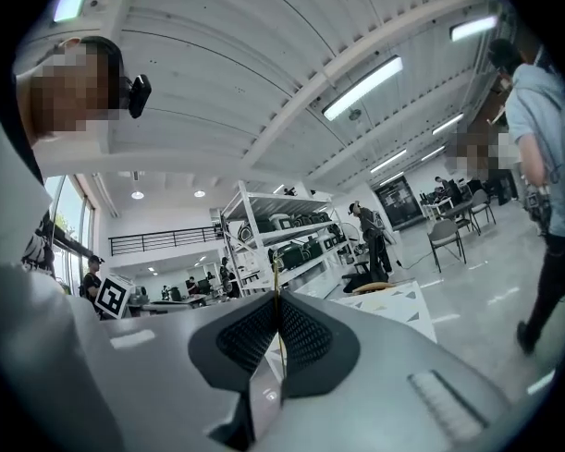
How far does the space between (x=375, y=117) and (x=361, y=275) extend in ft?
9.42

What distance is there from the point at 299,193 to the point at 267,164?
102.8 cm

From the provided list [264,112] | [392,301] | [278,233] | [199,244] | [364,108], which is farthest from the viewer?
[199,244]

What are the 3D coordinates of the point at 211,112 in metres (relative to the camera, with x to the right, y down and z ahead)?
(-0.814, -1.299, 1.230)

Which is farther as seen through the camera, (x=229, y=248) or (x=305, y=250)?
(x=305, y=250)

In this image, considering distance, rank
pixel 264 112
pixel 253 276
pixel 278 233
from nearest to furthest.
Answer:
pixel 278 233 → pixel 264 112 → pixel 253 276

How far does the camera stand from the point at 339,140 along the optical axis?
249.7cm

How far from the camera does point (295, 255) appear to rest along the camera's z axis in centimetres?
151.5

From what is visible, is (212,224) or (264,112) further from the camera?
(212,224)

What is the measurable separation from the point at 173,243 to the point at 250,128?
21.457 ft

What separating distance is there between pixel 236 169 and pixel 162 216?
609.7cm

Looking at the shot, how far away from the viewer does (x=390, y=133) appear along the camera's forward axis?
2514mm

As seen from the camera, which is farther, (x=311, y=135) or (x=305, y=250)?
(x=311, y=135)

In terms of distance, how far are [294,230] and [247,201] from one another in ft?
1.93

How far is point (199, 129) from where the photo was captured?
4.505ft

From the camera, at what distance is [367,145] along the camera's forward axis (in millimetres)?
2858

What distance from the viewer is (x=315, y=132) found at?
2.12 meters

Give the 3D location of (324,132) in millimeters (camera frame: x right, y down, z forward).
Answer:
(743, -1669, 2169)

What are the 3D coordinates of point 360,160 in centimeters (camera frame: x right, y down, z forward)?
(224.5, -189.8, 351.9)

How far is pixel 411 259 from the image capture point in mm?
2379

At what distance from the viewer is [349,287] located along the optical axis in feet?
5.60

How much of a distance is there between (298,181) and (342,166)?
1.57m

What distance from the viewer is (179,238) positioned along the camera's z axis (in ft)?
19.42
